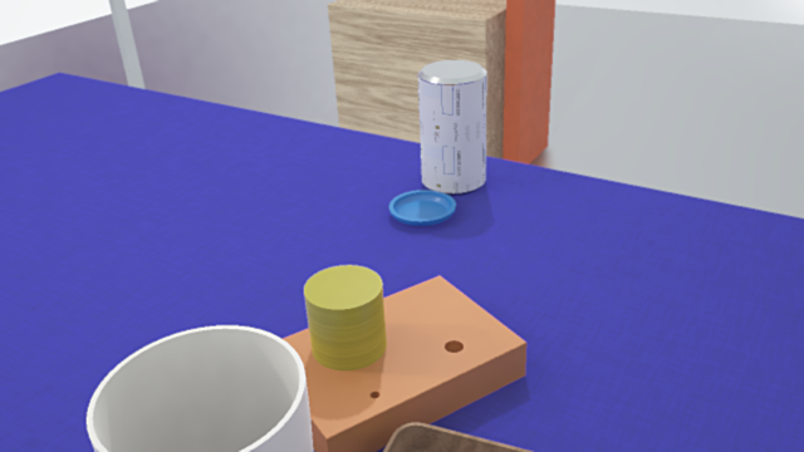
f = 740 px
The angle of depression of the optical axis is 29 deg.
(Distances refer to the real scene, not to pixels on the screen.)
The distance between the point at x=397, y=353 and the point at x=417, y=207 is 254 millimeters.
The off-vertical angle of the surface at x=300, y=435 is 1 deg.
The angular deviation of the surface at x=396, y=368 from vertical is 90 deg.
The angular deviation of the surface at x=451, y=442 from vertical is 0 deg.
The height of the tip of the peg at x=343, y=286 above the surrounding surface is 48 millimeters.
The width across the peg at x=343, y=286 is 50 millimeters.
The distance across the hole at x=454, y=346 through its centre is 13 millimeters.
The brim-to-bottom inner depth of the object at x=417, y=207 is 8 millimeters.
